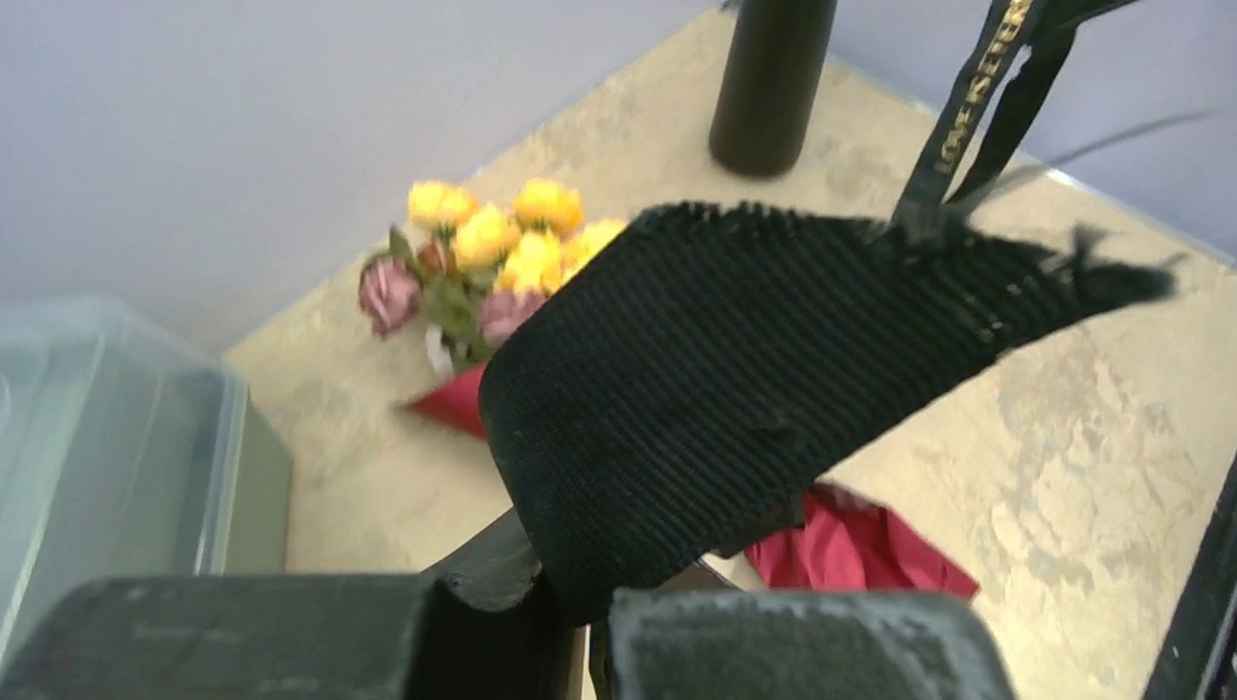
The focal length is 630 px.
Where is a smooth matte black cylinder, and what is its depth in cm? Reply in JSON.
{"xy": [779, 44], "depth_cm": 53.5}
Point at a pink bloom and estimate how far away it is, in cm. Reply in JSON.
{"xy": [388, 292], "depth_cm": 44.3}
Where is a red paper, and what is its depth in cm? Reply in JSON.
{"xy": [857, 550], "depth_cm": 41.4}
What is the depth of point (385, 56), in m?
0.51
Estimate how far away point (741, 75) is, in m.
0.57
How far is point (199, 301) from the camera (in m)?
0.51
